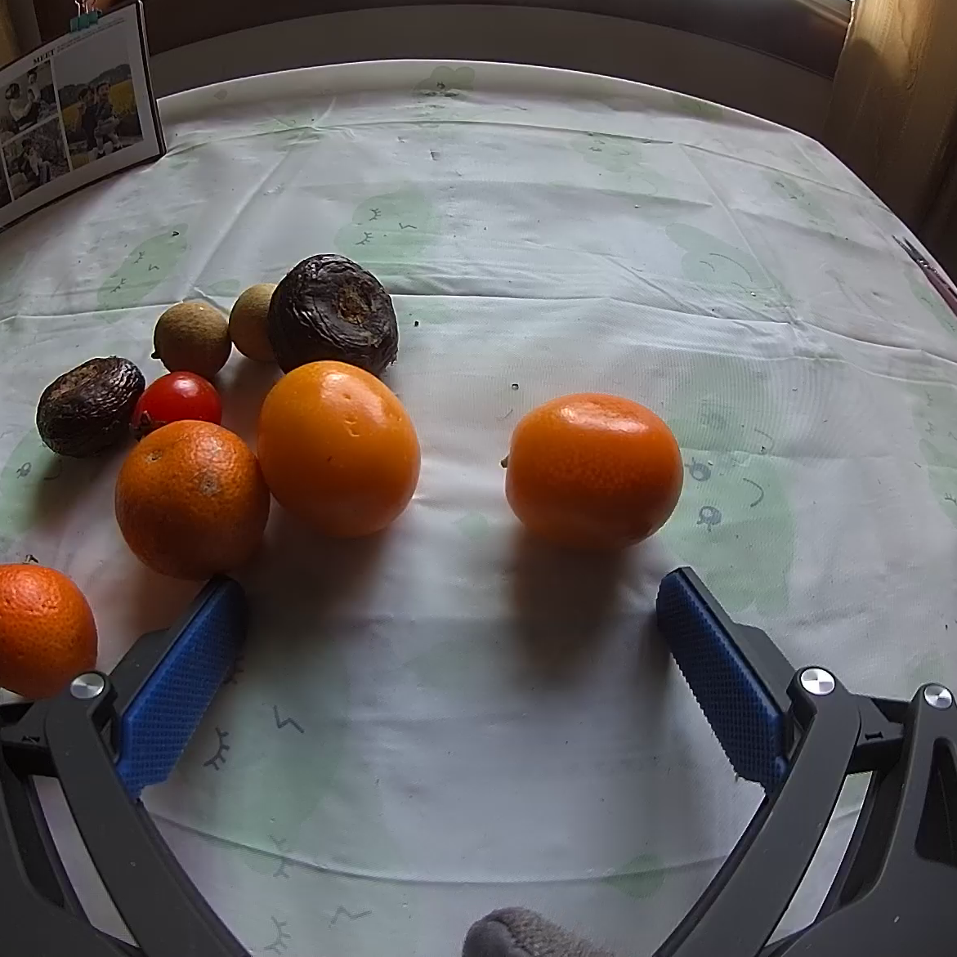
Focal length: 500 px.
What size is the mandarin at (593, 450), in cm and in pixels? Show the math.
Actual span ≈ 3.5 cm
Opposite edges: (593, 393), (593, 548)
Span in the image = 548 - 393 = 155 px
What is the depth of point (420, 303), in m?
0.175
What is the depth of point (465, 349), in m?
0.160
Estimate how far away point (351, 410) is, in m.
0.106
